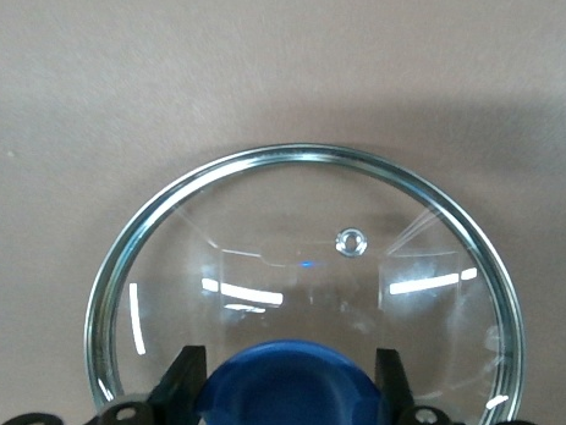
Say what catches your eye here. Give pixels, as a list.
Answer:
- glass lid (305, 233)

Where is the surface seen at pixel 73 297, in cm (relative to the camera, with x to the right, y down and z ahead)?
(-9.7, 3.9, 22.7)

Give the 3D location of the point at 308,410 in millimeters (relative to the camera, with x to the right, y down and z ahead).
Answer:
(9, 64, 153)

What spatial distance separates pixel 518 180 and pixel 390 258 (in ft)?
0.218

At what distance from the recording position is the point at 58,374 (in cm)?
23.5

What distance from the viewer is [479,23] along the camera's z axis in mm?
191

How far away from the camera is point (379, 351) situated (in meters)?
0.151

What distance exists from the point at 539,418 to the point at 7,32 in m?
0.299

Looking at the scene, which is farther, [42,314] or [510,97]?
[42,314]

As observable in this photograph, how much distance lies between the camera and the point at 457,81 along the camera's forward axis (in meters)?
0.196

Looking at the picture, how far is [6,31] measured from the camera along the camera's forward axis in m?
0.206

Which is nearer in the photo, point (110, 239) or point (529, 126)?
point (529, 126)

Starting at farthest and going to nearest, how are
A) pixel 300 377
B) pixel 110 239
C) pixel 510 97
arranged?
pixel 110 239, pixel 510 97, pixel 300 377

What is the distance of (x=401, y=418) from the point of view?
0.113 metres

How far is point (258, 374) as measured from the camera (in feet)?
0.506

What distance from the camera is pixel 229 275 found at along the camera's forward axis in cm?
21.5

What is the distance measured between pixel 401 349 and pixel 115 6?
19.4cm

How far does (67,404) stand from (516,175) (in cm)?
23.8
